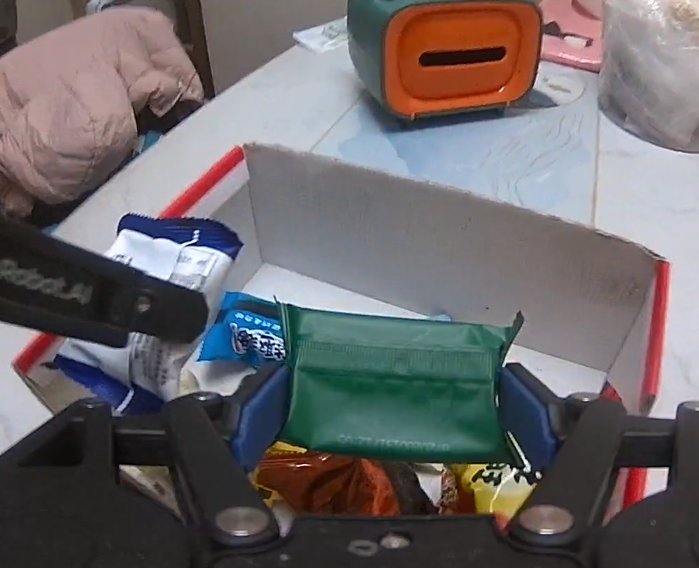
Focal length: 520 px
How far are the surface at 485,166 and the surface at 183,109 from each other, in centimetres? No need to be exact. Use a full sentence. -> The distance of the surface at 485,166 from the surface at 183,109 is about 78 centimetres.
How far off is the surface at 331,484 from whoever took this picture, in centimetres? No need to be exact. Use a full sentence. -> Along the camera's viewing axis, the surface at 331,484 is 23 centimetres out.
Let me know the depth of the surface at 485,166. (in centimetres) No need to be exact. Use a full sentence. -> In camera coordinates, the surface at 485,166 has a depth of 49 centimetres.
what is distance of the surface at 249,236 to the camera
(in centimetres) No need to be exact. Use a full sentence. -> The surface at 249,236 appears at a camera distance of 38 centimetres.
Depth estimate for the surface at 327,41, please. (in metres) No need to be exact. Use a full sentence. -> From where the picture was taken, the surface at 327,41 is about 0.73 metres away.
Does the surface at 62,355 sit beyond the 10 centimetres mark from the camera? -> yes
